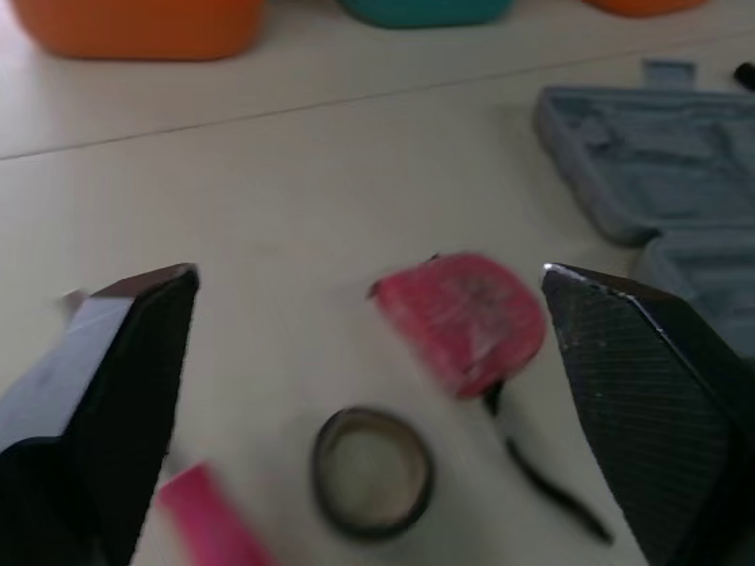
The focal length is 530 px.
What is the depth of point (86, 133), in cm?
28.2
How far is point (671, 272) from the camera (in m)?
0.24
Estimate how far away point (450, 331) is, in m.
0.20
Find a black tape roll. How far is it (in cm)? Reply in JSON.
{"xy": [380, 519], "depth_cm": 16.9}
